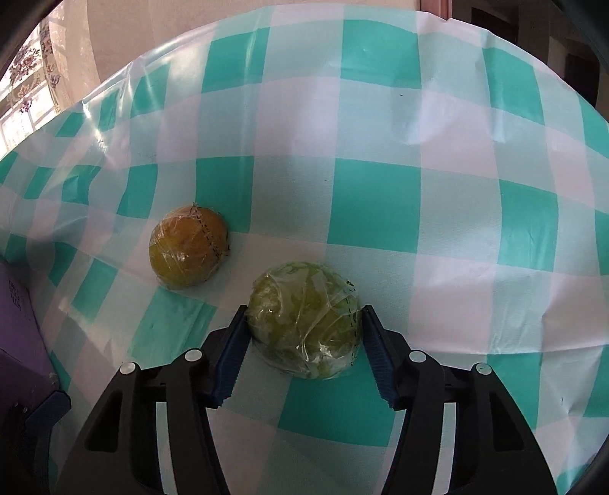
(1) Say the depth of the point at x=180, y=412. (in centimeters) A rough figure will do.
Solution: The point at x=180, y=412 sits about 5 centimeters away.
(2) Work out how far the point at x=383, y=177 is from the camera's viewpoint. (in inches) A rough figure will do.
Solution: The depth is 5 inches.
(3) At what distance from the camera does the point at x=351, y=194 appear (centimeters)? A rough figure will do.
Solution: Looks like 14 centimeters.
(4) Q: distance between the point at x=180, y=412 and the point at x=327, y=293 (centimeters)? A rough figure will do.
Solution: 7 centimeters
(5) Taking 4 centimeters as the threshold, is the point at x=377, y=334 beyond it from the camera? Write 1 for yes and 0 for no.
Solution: 1
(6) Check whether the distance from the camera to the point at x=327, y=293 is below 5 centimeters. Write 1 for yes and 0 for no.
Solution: 0
